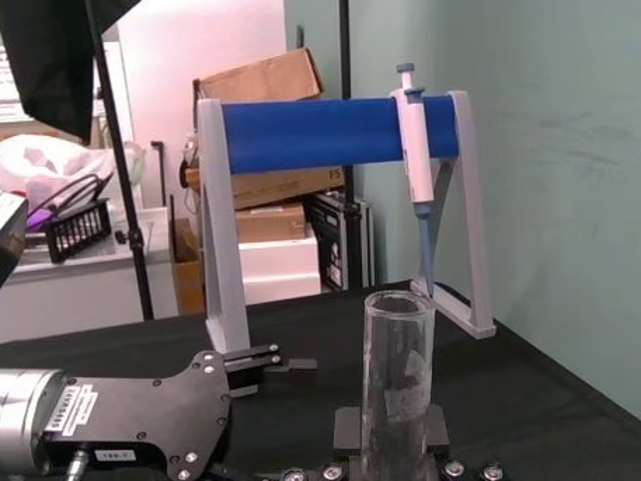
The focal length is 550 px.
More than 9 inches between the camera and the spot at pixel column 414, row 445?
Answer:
No
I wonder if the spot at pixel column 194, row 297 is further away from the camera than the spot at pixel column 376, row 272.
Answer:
Yes
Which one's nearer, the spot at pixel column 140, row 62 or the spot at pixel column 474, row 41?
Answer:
Should be the spot at pixel column 474, row 41.
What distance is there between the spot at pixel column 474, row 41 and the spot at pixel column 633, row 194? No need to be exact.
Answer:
Around 20 inches, point to point.
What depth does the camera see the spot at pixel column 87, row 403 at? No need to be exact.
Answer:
13 inches.
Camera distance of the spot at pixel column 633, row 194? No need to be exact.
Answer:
The spot at pixel column 633, row 194 sits about 31 inches away.
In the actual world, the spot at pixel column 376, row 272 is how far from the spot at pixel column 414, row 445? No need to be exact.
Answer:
About 67 inches, straight-line.
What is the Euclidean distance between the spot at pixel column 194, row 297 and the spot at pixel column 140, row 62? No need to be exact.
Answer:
About 43 inches, straight-line.
